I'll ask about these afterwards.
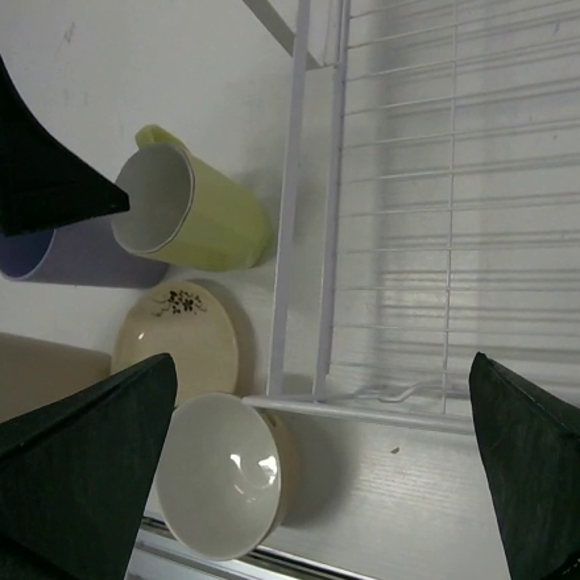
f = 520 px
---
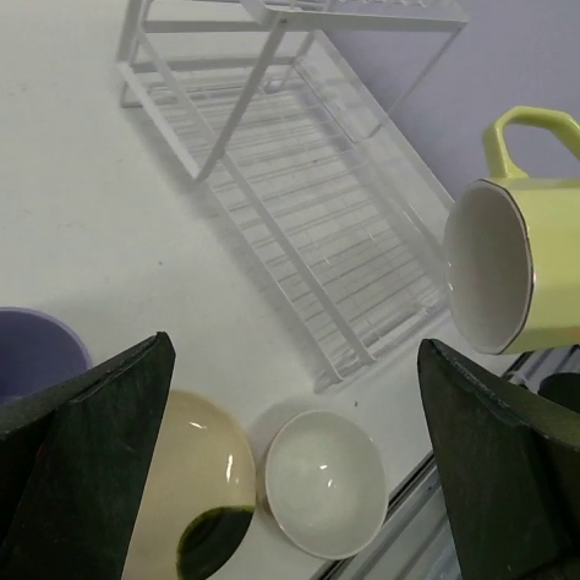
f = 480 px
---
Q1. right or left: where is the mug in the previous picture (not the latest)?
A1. left

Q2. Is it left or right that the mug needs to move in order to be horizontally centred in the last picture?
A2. left

